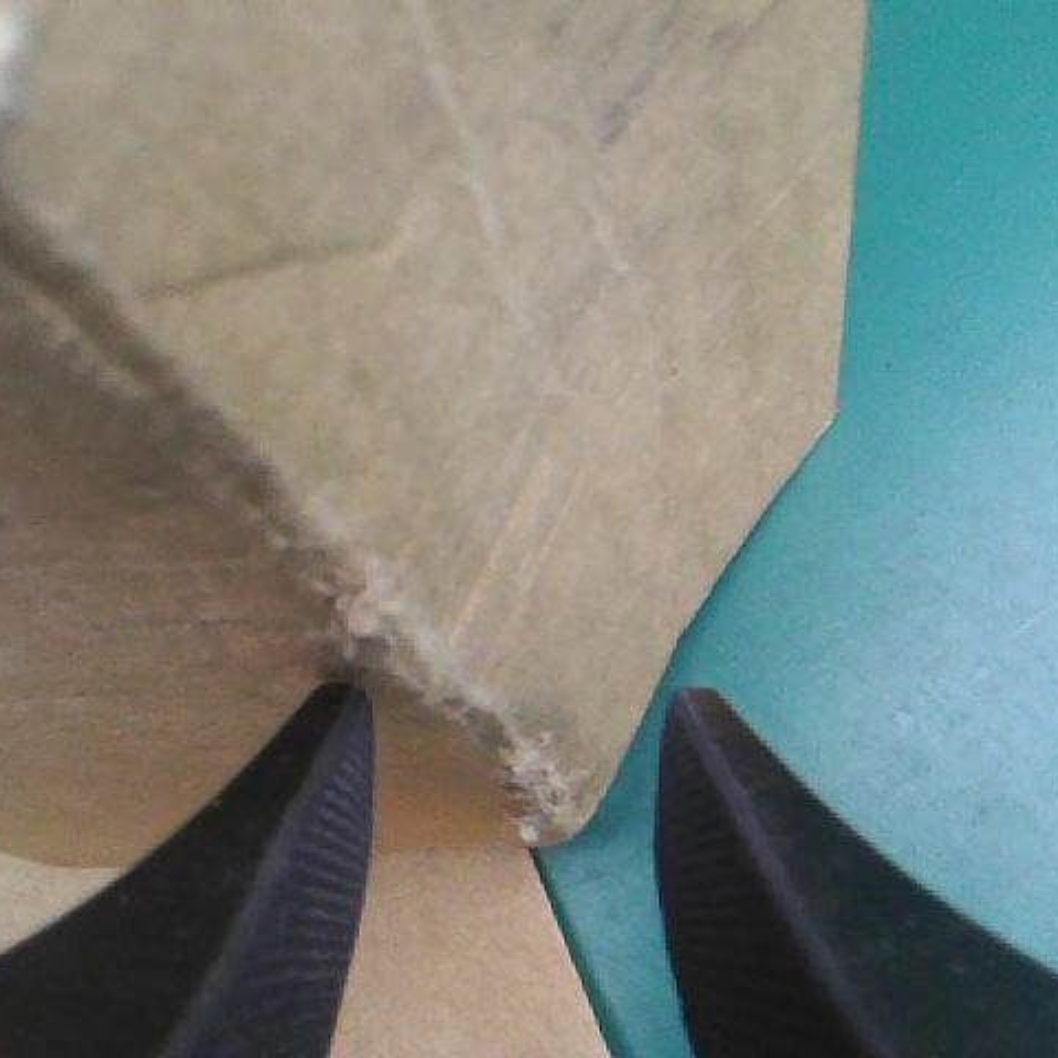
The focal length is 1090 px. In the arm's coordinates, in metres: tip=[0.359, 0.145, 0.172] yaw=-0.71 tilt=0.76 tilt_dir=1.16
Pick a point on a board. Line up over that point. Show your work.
Board: at (461, 329)
Where the gripper would land: (639, 817)
Error right in the image: about 0.003 m
Error up in the image: about 0.038 m
Image right, in the arm's axes = (cos(yaw), sin(yaw)) = (cos(-0.71), sin(-0.71)) = (0.758, -0.652)
Image up, in the arm's axes = (-sin(yaw), cos(yaw)) = (0.652, 0.758)
Move = error right * image right + error up * image up = 0.003 * (0.758, -0.652) + 0.038 * (0.652, 0.758) = (0.027, 0.027) m
New position = tip + move = (0.359, 0.145) + (0.027, 0.027) = (0.386, 0.172) m
Distance to move = sqrt(0.027^2 + 0.027^2) = 0.038 m
Already lined up (within 0.02 m)? 0.038 >= 0.02, so no
